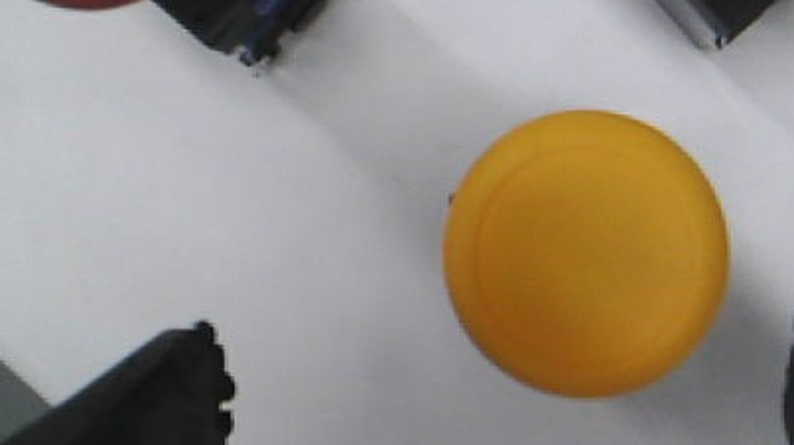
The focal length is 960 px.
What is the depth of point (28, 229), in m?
0.207
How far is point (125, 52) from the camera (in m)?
0.206
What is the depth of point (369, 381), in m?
0.202
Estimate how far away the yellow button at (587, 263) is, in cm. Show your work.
Real size ~ 3.8 cm
Endpoints: (587, 111), (587, 396)
Size in pixels = 396 - 111 = 285 px
Depth = focal length * real size / size in pixels = 960 * 3.8 / 285 = 12.8 cm
